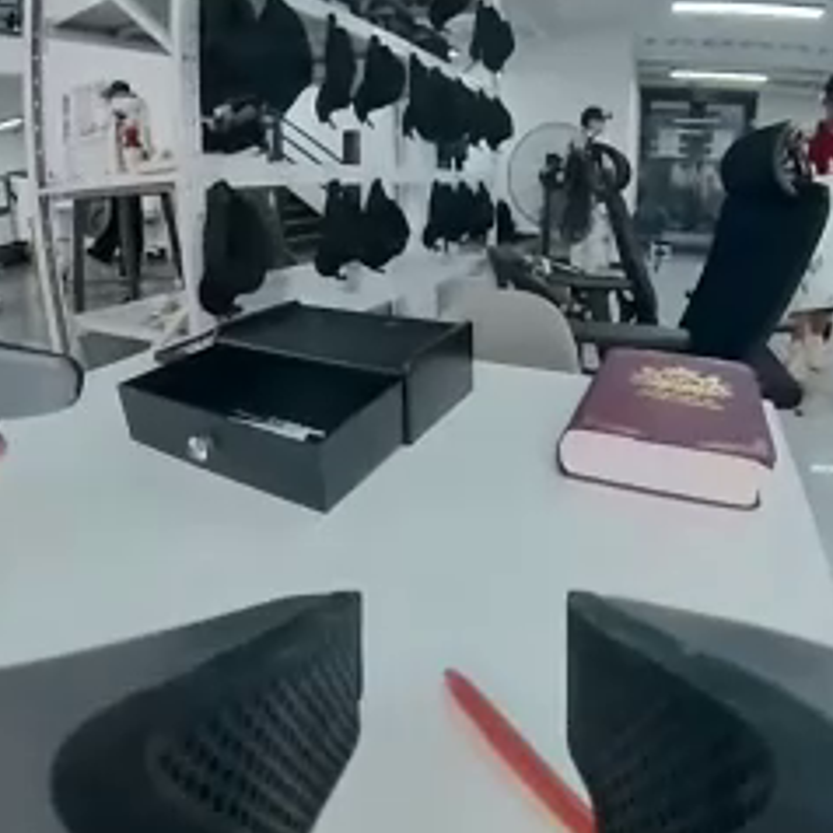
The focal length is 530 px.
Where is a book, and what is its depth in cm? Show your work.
Pixel: (680, 428)
Edge pixels: (580, 406), (773, 443)
Span in the image = sqrt((773 - 580)^2 + (443 - 406)^2) = 197 px
Physical span: about 15.2 cm
Distance = focal length * physical span / span in the image = 530 * 15.2 / 197 = 40.9 cm
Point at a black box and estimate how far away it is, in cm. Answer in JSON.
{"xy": [204, 414], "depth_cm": 37.9}
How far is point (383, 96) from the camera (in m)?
1.410
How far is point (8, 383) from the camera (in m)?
0.179
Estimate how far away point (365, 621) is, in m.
0.264
